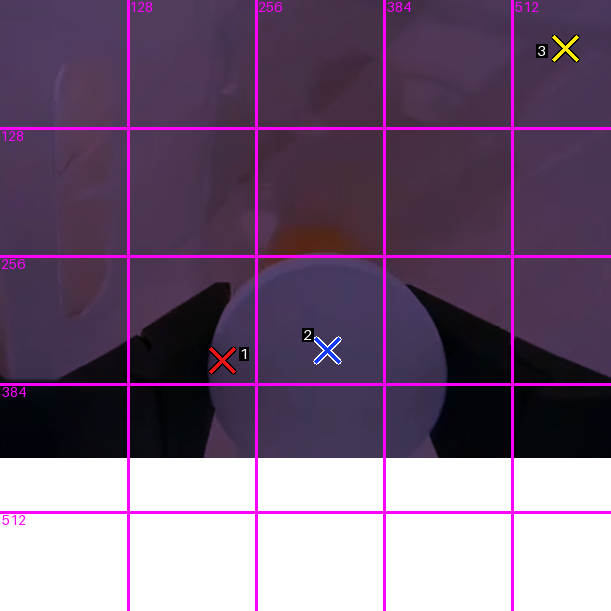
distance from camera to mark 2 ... 7.2 centimetres.
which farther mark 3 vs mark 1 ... Mark 3.
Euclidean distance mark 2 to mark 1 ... 1.9 centimetres.
